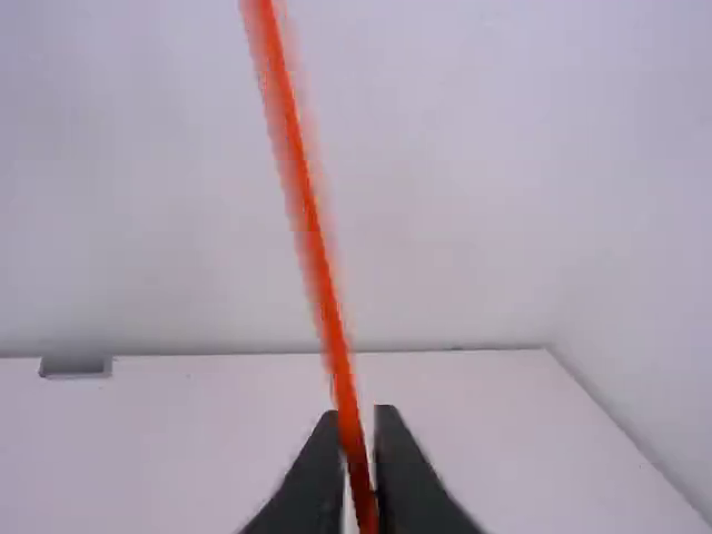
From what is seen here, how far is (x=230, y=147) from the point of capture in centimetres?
42.8

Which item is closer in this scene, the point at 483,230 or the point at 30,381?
the point at 30,381

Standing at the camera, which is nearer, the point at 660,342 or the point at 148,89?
the point at 148,89

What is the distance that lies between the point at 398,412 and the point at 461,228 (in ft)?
0.870

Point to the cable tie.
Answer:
[302, 200]

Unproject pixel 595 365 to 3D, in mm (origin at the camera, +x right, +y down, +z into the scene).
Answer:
(441, 173, 802)

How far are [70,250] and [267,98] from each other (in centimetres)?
24.5

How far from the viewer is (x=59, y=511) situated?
1.157 feet

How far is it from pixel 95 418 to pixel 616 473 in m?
0.692

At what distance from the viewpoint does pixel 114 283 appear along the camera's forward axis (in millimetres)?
463

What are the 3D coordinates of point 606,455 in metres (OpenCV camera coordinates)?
(0.383, 0.282, 0.663)

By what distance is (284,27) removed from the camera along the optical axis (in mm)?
386

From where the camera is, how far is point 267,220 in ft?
1.607

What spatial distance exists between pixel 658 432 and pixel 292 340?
611 millimetres

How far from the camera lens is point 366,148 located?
48.6 centimetres

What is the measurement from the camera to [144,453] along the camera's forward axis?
0.416 metres

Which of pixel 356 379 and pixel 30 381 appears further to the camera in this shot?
pixel 356 379

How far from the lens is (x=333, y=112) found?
1.471ft
